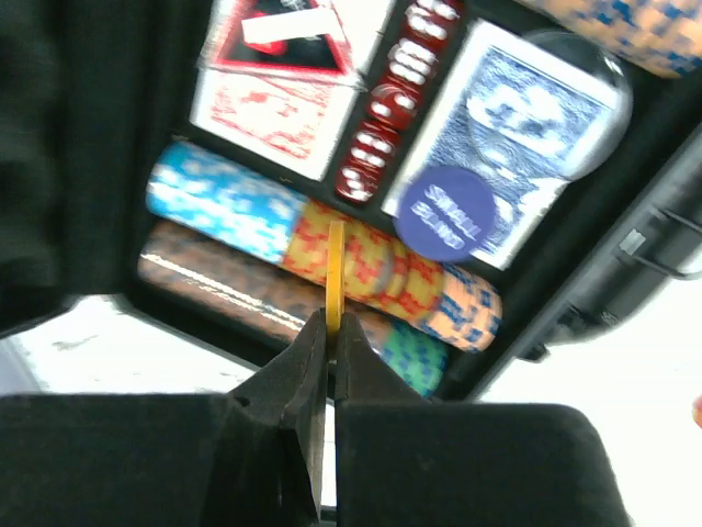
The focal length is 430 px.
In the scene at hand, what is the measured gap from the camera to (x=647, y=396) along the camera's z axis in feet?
0.897

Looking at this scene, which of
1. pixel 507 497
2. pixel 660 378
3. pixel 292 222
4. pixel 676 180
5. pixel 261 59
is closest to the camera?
pixel 507 497

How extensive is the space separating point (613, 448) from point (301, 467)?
1.054 ft

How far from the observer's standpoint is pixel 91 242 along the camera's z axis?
0.697ft

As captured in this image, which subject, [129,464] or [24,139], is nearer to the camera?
[129,464]

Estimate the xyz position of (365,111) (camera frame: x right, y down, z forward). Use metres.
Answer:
(0.005, -0.070, 0.192)

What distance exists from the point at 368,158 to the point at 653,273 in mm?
151

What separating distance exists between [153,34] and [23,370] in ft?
1.210

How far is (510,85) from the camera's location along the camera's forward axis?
170 millimetres

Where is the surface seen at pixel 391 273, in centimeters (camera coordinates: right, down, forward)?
(1.8, 0.3, 21.1)

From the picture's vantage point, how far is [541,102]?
17.1cm

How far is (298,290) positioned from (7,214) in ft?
0.447

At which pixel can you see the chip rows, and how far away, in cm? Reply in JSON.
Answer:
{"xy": [225, 203], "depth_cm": 20.2}

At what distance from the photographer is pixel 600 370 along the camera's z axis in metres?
0.270

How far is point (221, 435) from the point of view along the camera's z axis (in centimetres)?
3.8

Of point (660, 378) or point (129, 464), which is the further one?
point (660, 378)

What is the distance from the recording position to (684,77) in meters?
0.152

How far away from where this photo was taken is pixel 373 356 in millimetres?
101
